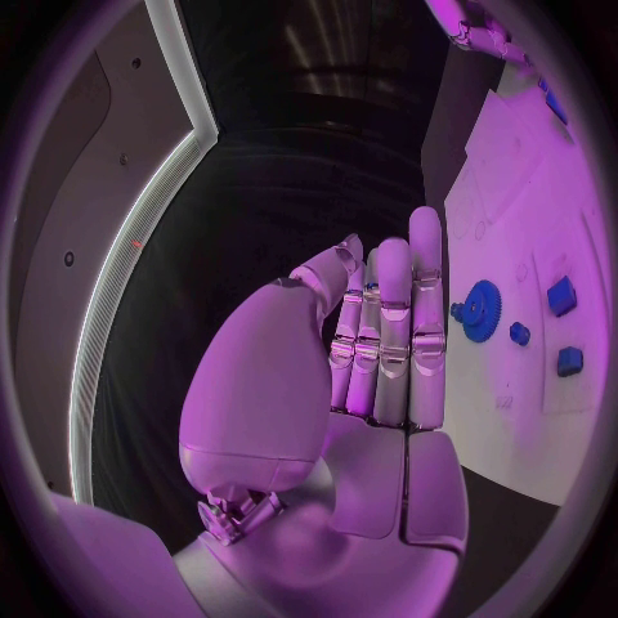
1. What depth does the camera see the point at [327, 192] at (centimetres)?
72.8 centimetres
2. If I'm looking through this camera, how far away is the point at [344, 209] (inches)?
27.1 inches
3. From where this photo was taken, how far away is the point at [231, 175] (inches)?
35.1 inches
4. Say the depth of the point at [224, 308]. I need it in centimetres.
64.2 centimetres
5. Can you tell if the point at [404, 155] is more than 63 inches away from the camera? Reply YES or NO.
NO
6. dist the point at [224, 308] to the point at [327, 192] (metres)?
0.599 metres
